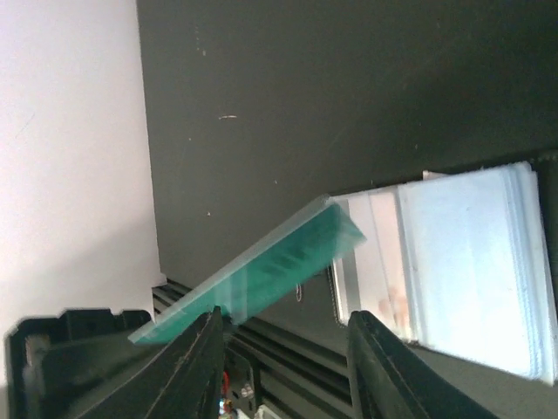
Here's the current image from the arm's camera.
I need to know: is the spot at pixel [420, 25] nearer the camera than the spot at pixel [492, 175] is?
no
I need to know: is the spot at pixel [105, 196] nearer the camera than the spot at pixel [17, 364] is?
no
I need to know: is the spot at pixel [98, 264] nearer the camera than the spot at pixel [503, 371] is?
no
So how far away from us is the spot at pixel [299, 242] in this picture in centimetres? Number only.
11.7
